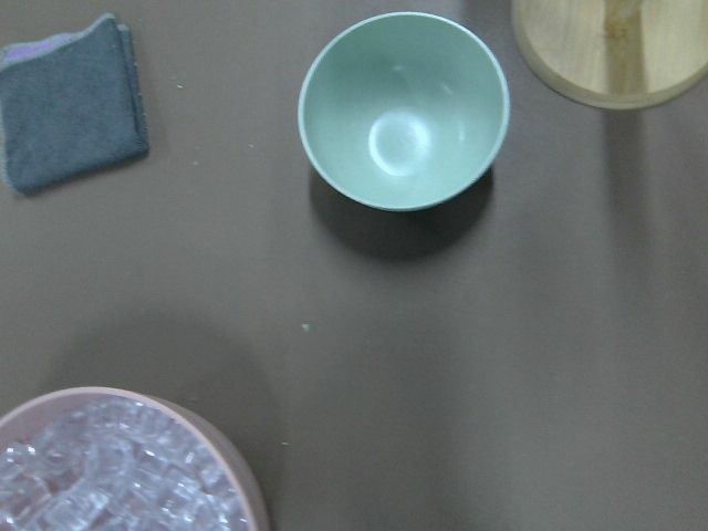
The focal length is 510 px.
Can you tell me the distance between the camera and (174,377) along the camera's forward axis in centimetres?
38.0

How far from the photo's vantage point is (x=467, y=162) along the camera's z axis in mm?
342

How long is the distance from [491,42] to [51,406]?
385 mm

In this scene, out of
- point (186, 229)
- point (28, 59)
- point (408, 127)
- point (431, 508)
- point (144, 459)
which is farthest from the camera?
point (28, 59)

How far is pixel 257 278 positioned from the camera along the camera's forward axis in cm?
38.3

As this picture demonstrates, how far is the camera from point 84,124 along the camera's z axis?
0.41 m

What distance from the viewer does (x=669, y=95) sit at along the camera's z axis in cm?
35.4

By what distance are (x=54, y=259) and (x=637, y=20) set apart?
47.5cm

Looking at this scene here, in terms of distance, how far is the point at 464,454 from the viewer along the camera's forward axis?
342 millimetres

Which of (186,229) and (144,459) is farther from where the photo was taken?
(186,229)

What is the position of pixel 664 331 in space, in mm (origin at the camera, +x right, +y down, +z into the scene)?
(203, 44, 336)

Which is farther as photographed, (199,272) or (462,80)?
(199,272)

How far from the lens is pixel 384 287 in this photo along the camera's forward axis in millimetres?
368

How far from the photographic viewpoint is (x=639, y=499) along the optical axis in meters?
0.32

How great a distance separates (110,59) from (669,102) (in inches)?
16.88

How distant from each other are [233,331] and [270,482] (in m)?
0.11

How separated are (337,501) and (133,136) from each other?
0.31 metres

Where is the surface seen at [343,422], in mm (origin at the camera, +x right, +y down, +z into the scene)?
(-8, 110, 357)

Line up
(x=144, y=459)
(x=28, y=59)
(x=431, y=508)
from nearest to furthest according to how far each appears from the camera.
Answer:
1. (x=144, y=459)
2. (x=431, y=508)
3. (x=28, y=59)

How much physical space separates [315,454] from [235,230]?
6.86 inches

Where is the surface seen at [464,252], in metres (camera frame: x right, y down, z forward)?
(0.077, -0.008, 0.363)

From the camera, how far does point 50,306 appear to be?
40.5 centimetres

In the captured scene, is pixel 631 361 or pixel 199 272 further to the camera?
pixel 199 272
